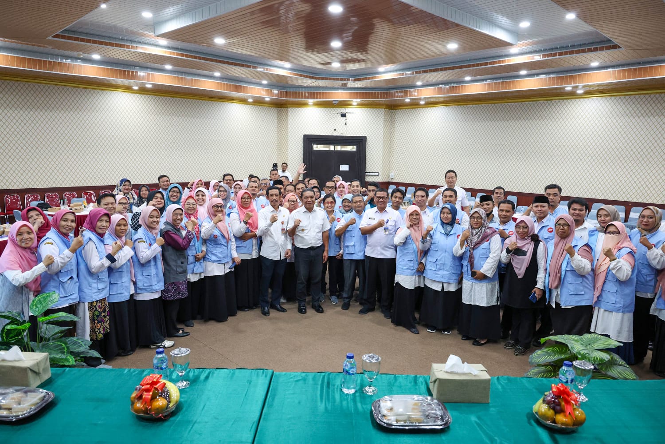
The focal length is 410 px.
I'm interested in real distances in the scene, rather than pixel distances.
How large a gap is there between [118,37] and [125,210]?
415cm

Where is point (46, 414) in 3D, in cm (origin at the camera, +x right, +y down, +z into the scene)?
(-147, 99, 213)

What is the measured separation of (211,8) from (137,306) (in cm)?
436

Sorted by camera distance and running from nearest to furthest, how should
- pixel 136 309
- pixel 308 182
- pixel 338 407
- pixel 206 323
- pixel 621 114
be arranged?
pixel 338 407, pixel 136 309, pixel 206 323, pixel 308 182, pixel 621 114

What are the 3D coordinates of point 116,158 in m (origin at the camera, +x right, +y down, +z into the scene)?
(-5.74, -1.68, 11.05)

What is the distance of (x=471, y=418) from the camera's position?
213cm

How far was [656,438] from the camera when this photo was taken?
6.56ft

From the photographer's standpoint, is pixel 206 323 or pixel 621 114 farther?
pixel 621 114

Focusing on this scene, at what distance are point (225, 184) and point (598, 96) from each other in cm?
899

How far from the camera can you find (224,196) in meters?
6.78

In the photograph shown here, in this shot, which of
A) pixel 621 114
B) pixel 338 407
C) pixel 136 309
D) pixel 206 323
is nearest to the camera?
pixel 338 407

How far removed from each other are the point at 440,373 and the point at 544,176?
10320 mm

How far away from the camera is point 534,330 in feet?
16.0

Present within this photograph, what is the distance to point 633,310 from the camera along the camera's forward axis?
13.4 feet

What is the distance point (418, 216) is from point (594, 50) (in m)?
5.16

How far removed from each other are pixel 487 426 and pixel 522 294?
2861 millimetres

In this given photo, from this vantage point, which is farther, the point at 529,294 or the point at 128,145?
the point at 128,145

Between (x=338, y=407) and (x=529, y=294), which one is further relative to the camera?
(x=529, y=294)

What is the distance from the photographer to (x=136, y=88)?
10906mm

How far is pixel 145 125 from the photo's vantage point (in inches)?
450

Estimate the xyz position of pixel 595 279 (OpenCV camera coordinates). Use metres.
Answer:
(2.66, 0.58, 4.19)

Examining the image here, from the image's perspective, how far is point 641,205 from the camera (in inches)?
380

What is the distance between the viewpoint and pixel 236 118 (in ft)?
43.3
